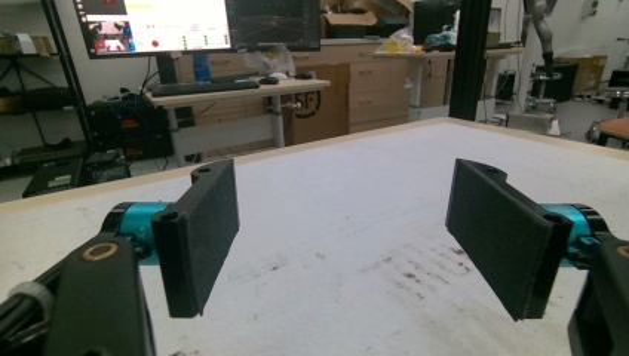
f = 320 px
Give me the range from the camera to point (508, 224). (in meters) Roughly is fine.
approximately 0.08 meters
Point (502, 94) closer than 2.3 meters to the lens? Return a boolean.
false
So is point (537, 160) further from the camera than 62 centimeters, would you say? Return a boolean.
false
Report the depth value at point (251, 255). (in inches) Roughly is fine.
approximately 9 inches
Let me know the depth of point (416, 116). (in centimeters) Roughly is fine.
approximately 208 centimeters
